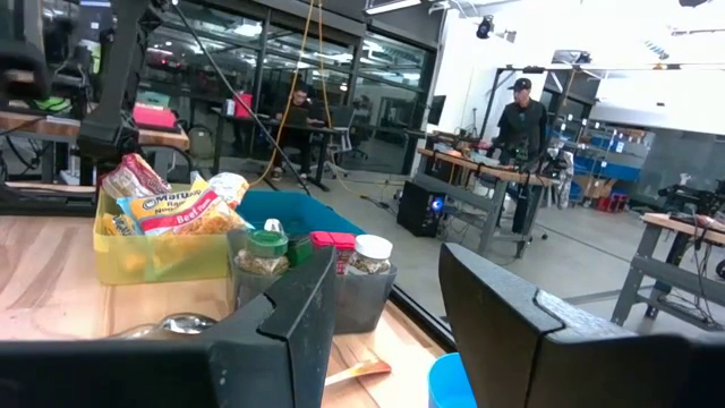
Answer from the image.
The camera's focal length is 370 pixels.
How far is the point at x=496, y=343 from me, looking through this camera? Give it in m. Answer in JSON. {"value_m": 0.07}
camera to the point at x=589, y=281 distance pls
Give it in m. Answer in JSON. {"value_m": 3.29}
The point at x=496, y=343 from the point at x=461, y=78, distance? Give it in m. Answer in JSON. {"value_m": 5.54}
Estimate how far the point at x=370, y=24 lies from the point at x=262, y=57 in the physical scene. Give it in m. Answer in JSON. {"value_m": 1.58}
between the point at x=370, y=24 and the point at x=475, y=315 which is further from camera
Answer in JSON. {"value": "point at x=370, y=24"}
which one closer to camera, the point at x=461, y=78 or the point at x=262, y=57? Answer in JSON. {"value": "point at x=262, y=57"}
